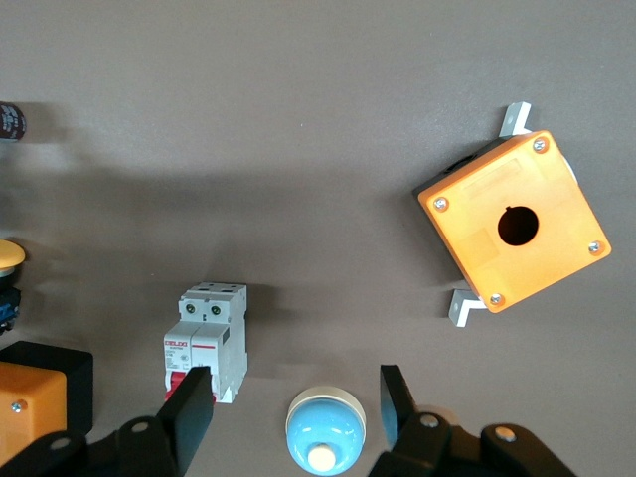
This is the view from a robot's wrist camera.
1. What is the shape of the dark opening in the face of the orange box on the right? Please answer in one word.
Round
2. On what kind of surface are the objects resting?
A plain grey surface
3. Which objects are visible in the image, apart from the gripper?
There are two orange and black boxes, a white circuit breaker, a blue dome-shaped object with a pale base, a yellow-topped part, and a dark cylindrical object partly in view.
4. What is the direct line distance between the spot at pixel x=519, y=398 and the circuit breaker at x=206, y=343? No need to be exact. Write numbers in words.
Two hundred thirty-eight millimetres.
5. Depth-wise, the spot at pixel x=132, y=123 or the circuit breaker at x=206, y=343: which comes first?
The circuit breaker at x=206, y=343.
